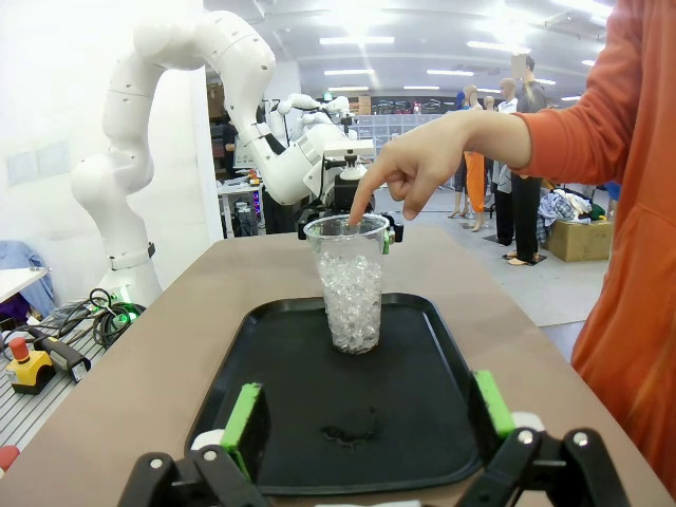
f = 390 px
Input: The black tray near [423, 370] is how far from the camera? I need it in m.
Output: Roughly 0.371 m from the viewpoint.
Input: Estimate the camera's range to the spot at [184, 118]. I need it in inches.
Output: Somewhere near 65.9 in.
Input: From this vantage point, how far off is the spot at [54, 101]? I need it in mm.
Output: Approximately 1625 mm.
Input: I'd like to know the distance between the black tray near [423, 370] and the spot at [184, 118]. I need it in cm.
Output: My estimate is 173.0 cm.
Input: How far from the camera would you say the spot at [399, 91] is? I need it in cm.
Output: I'd estimate 514.4 cm.
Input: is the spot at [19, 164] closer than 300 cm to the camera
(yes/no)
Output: yes
